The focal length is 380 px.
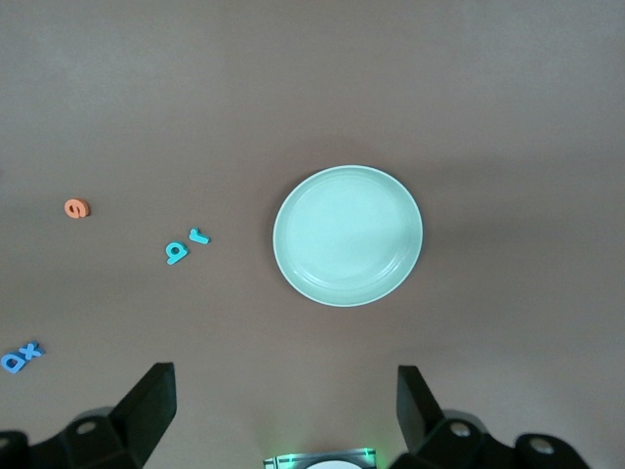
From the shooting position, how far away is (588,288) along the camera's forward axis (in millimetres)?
569

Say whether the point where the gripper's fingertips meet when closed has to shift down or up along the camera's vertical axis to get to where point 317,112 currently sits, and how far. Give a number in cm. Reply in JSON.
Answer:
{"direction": "up", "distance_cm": 21.2}

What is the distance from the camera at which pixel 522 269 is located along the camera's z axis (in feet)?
1.814

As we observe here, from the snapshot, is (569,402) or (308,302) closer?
(308,302)

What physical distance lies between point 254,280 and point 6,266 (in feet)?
1.104

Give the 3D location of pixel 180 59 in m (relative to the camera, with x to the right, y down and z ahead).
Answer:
(-0.157, -0.207, 0.438)

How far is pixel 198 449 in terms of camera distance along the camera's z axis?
63.9 cm

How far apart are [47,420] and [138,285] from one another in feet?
0.968

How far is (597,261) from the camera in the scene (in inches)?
21.82

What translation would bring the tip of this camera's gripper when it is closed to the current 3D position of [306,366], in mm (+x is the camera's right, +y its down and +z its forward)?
(-3, 146, 429)

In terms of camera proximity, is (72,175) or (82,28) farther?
(72,175)

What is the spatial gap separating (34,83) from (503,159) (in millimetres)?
587

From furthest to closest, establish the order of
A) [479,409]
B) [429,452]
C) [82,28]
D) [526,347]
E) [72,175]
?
[479,409] > [526,347] > [72,175] > [82,28] > [429,452]

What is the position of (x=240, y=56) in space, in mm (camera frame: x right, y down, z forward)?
(-87, -211, 441)

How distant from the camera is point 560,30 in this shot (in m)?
0.449

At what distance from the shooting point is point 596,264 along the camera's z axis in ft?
1.824

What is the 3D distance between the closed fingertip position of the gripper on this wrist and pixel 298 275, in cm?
36.3

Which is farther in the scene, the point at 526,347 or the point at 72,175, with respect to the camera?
the point at 526,347

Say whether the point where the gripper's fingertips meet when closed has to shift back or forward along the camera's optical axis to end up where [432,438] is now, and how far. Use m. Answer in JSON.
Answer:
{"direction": "back", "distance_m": 0.061}

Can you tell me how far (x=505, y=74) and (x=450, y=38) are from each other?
84 millimetres

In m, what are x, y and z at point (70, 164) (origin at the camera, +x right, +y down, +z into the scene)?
(-0.308, -0.090, 0.472)

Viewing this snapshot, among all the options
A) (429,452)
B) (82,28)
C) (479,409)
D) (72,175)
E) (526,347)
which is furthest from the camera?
(479,409)

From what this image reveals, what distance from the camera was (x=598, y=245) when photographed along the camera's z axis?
1.791 feet

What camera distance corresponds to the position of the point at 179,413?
611 mm

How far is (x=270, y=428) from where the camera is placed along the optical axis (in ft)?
2.070

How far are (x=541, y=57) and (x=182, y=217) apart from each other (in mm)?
496

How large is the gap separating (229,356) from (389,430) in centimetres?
30.6
